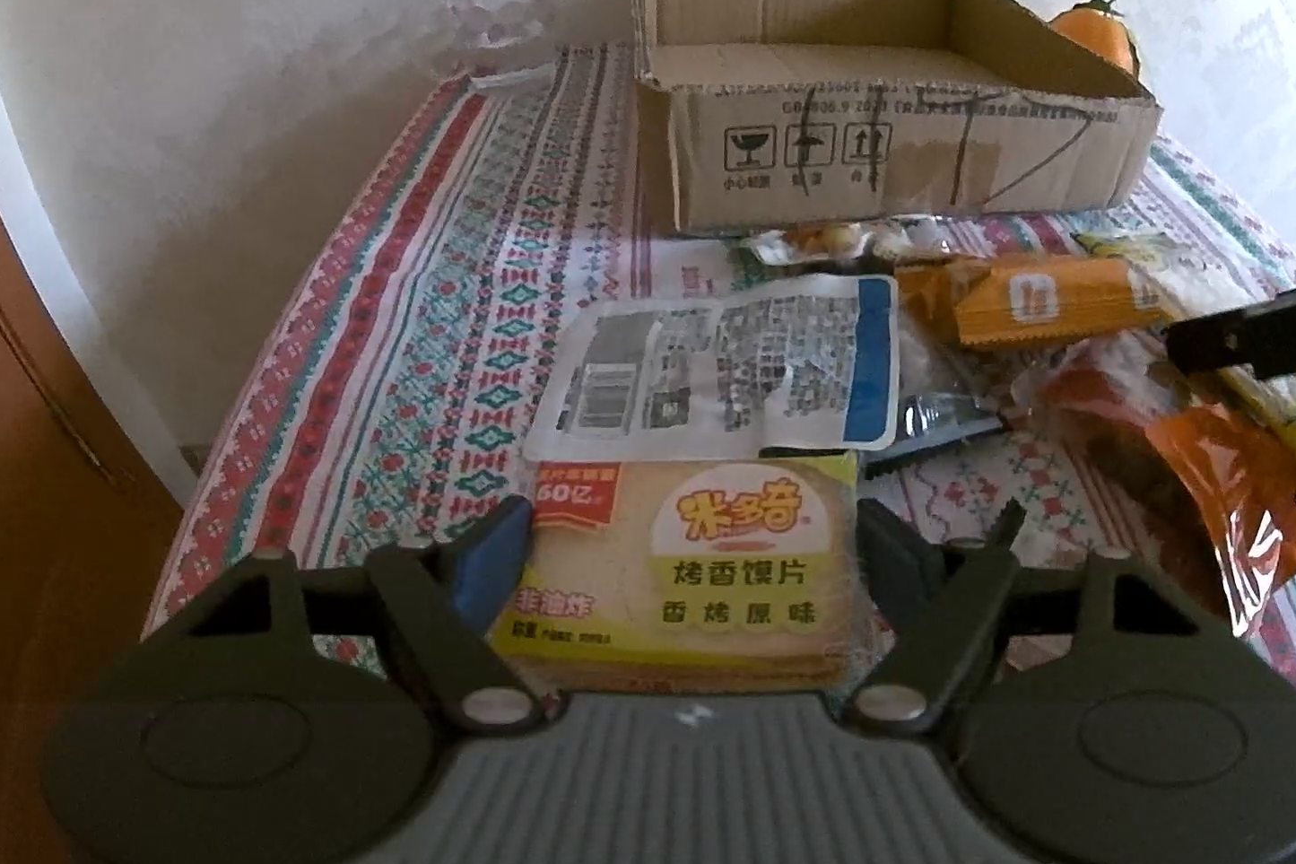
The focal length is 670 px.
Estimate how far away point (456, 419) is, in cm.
21.2
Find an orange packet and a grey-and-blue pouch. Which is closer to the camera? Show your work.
Orange packet: at (1043, 309), depth ≈ 18.0 cm
Grey-and-blue pouch: at (729, 377), depth ≈ 20.3 cm
Compare the depths: 18.0 < 20.3
Answer: orange packet
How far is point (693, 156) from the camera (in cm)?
25.2
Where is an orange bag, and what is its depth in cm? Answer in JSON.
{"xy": [1231, 493], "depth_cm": 14.9}
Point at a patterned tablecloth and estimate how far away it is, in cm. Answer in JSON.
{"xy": [406, 332], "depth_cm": 24.5}
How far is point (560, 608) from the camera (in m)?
0.130
